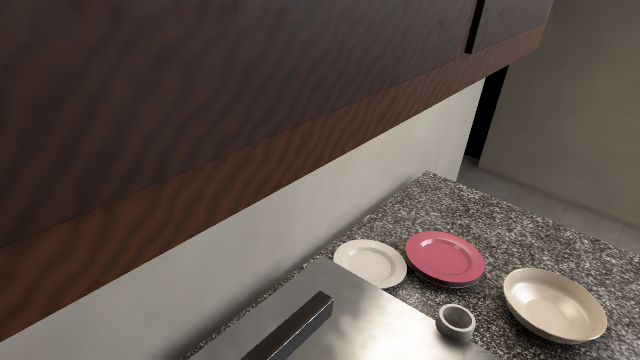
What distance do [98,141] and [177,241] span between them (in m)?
0.103

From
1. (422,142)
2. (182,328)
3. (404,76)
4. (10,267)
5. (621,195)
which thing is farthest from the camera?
(621,195)

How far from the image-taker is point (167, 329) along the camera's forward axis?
3.346 ft

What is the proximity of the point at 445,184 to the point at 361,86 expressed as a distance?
4.943ft

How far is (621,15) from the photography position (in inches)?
117.35

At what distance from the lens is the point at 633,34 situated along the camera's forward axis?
297.7 cm

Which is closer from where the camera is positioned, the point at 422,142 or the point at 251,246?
the point at 251,246

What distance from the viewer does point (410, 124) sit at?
1.710 meters

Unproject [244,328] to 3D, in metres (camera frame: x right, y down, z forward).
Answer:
(-0.175, 0.343, 1.037)

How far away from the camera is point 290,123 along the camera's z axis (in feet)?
1.092

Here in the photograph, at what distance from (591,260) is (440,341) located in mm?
747

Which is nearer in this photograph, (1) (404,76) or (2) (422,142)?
(1) (404,76)

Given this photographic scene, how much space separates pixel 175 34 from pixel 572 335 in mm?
1281

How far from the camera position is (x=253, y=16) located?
26.4cm

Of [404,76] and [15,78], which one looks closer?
[15,78]

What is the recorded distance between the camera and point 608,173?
132.38 inches

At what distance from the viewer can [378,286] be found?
125.2 centimetres

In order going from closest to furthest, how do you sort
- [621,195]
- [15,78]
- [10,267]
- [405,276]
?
[15,78] < [10,267] < [405,276] < [621,195]

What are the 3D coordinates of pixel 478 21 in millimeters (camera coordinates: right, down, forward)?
(203, -203, 574)

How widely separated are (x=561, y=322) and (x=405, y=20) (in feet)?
3.666

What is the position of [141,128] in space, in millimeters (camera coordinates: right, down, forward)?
(-92, -27, 232)

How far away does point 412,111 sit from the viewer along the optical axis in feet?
1.756

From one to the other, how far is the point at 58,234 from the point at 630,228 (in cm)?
400.7
